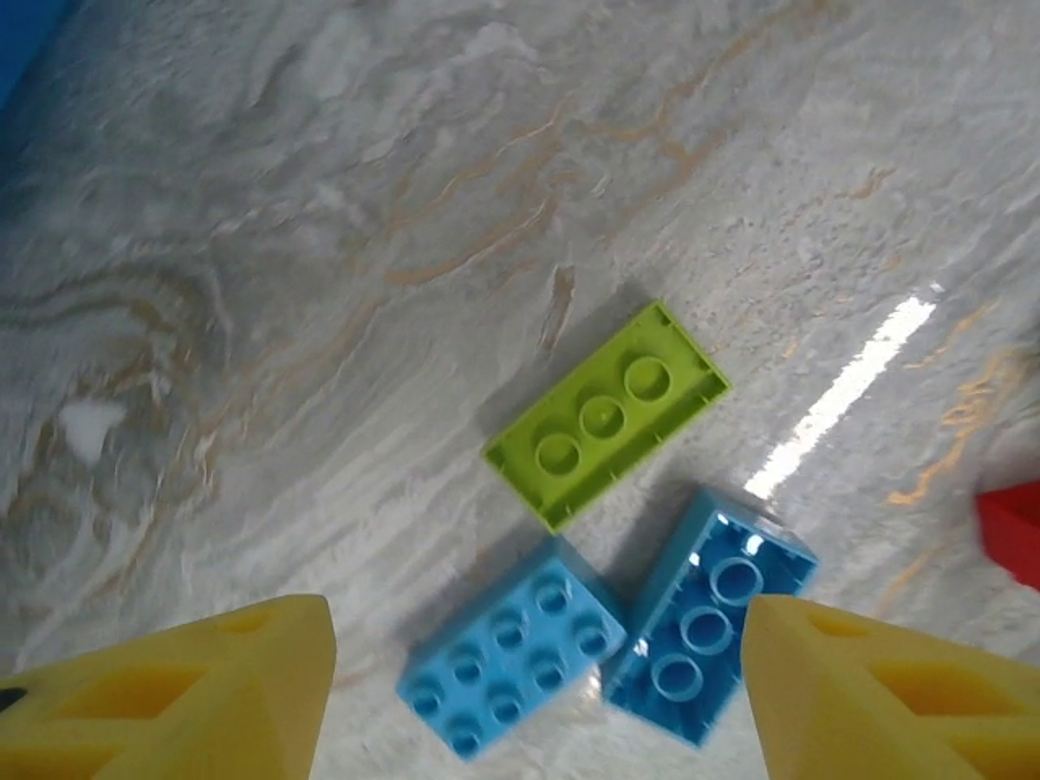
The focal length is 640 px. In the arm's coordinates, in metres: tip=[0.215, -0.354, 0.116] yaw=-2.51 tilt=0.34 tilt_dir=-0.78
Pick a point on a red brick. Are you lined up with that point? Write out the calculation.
Red brick: pixel (1011, 527)
Where the gripper would land: (554, 480)
Gap right in the picture ≈ 0.123 m
Gap up in the picture ≈ -0.011 m
Picture right, in the arm's axes = (cos(yaw), sin(yaw)) = (cos(-2.51), sin(-2.51)) = (-0.807, -0.590)
Picture up, in the arm's axes = (-sin(yaw), cos(yaw)) = (0.590, -0.807)
Move = gap right * picture right + gap up * picture up = 0.123 * (-0.807, -0.590) + (-0.011) * (0.590, -0.807) = (-0.106, -0.064) m
New position = tip + move = (0.215, -0.354) + (-0.106, -0.064) = (0.109, -0.418) m
Distance to move = sqrt((-0.106)^2 + (-0.064)^2) = 0.124 m
Lined up (within 0.02 m)? 0.124 >= 0.02, so no
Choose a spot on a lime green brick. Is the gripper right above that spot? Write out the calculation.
Lime green brick: pixel (605, 415)
Where the gripper would land: (554, 480)
Gap right in the picture ≈ 0.015 m
Gap up in the picture ≈ 0.019 m
Picture right, in the arm's axes = (cos(yaw), sin(yaw)) = (cos(-2.51), sin(-2.51)) = (-0.807, -0.590)
Picture up, in the arm's axes = (-sin(yaw), cos(yaw)) = (0.590, -0.807)
Move = gap right * picture right + gap up * picture up = 0.015 * (-0.807, -0.590) + 0.019 * (0.590, -0.807) = (-0.001, -0.024) m
New position = tip + move = (0.215, -0.354) + (-0.001, -0.024) = (0.214, -0.378) m
Distance to move = sqrt((-0.001)^2 + (-0.024)^2) = 0.024 m
Lined up (within 0.02 m)? 0.024 >= 0.02, so no
